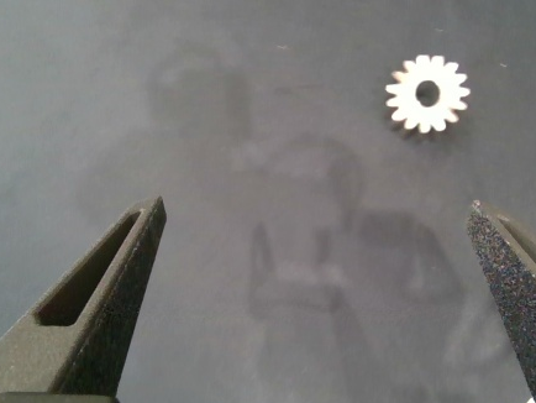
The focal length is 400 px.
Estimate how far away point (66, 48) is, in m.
0.265
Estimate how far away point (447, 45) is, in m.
0.237
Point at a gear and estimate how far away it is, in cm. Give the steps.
Position in the image: (429, 78)
Endpoints: (422, 54), (432, 128)
Apparent size = √((432 - 422)² + (128 - 54)²) = 75 px
True size ≈ 4.0 cm
Depth = focal length · true size / apparent size = 400 · 4.0 / 75 = 21.3 cm
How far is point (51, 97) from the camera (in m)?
0.268
